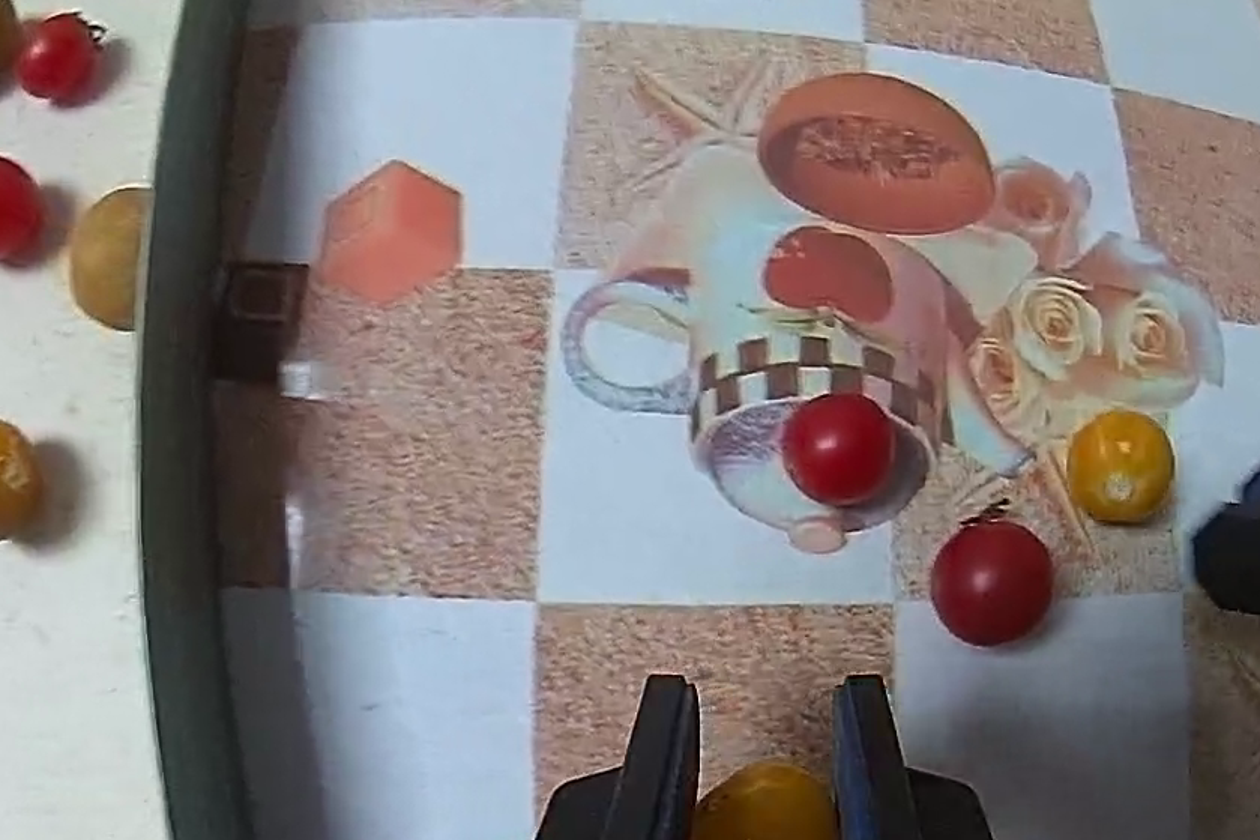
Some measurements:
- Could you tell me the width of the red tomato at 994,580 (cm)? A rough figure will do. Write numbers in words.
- two centimetres
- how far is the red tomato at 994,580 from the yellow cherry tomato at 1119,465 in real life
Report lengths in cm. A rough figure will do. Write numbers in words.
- four centimetres
